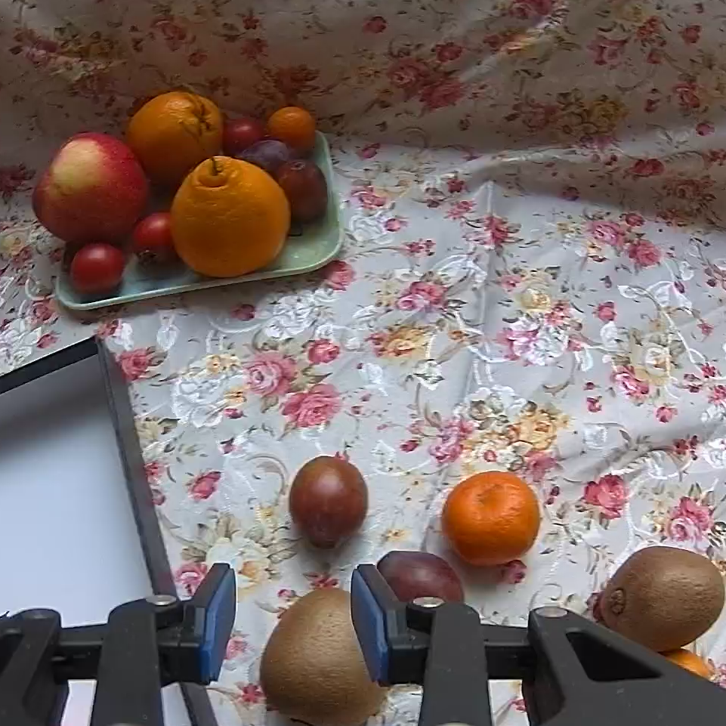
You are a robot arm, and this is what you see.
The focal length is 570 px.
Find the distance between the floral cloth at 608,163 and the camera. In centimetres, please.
30 centimetres

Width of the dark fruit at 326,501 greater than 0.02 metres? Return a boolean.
true

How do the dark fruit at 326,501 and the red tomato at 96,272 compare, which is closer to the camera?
the dark fruit

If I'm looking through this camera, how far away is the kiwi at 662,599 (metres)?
0.18 metres

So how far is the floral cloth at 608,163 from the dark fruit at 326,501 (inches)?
12 inches

